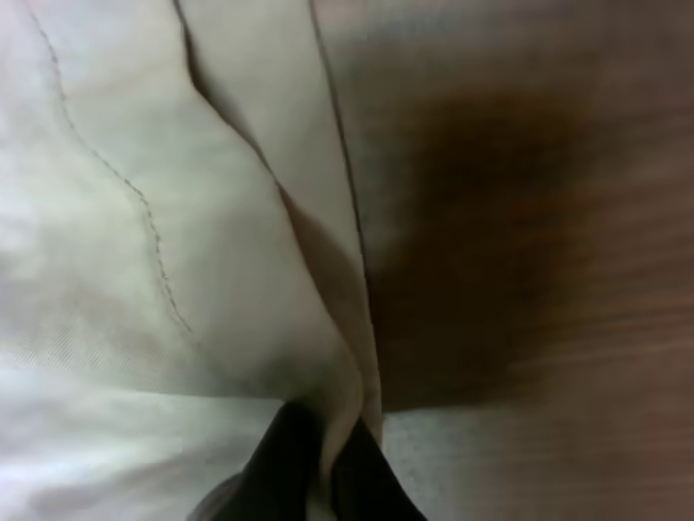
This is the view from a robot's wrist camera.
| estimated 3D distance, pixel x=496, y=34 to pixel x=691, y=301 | 5.9 cm. |
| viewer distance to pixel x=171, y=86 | 8.2 cm. |
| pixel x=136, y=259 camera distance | 9.5 cm. |
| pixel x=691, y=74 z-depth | 7.6 cm. |
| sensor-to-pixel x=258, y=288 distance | 9.4 cm. |
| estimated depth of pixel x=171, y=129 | 8.5 cm. |
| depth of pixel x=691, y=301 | 8.8 cm. |
